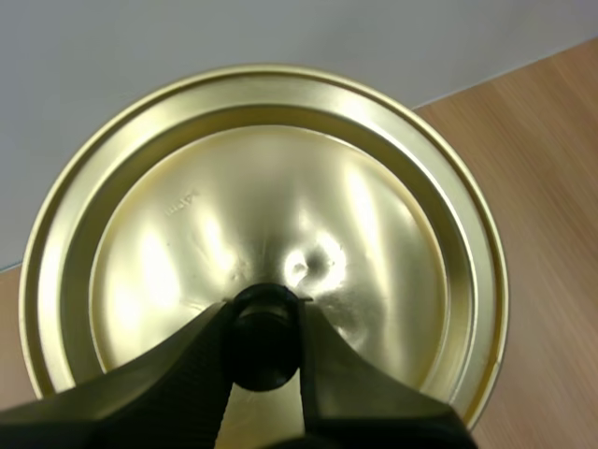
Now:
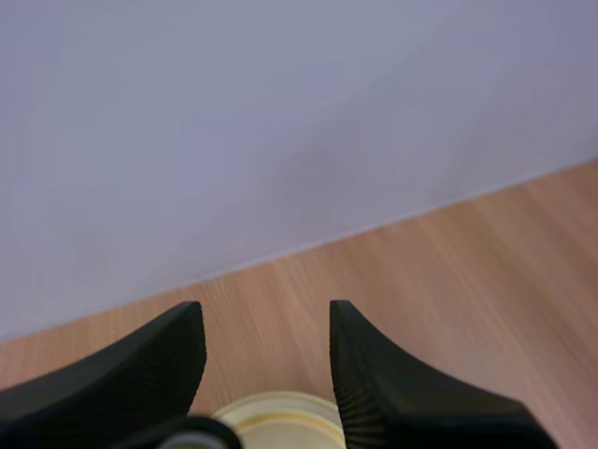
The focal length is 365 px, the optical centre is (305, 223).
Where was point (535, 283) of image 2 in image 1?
[548, 167]
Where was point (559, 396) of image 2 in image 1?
[558, 270]
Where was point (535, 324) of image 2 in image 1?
[544, 207]
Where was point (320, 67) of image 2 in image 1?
out of view
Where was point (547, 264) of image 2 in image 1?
[562, 146]
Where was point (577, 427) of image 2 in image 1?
[570, 295]
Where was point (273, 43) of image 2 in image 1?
out of view
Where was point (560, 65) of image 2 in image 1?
out of view
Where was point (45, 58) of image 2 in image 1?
out of view
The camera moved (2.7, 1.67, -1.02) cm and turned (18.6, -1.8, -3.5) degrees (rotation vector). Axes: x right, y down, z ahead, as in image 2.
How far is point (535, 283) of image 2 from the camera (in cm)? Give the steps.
In image 1: (548, 167)
Lens distortion: small
With the camera's turn undone = (548, 167) rotated by (-18.6, 1.8, 3.5) degrees = (567, 303)
Disparity in x = 567 - 535 = 32 px
Pixels from centre = 567 - 305 = 262 px
Depth = (focal length × move right - pixels from centre × move ahead) / disparity = (365 × 2.7 - 262 × (-1.02)) / 32 = (985.5 - (-267.24)) / 32 = 1252.74 / 32 = 39.1 cm
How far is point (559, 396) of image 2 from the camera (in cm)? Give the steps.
In image 1: (558, 270)
Lens distortion: small
With the camera's turn undone = (558, 270) rotated by (-18.6, 1.8, 3.5) degrees = (598, 422)
Disparity in x = 598 - 559 = 39 px
Pixels from centre = 598 - 305 = 293 px
Depth = (focal length × move right - pixels from centre × move ahead) / disparity = (365 × 2.7 - 293 × (-1.02)) / 39 = (985.5 - (-298.86)) / 39 = 1284.36 / 39 = 32.9 cm
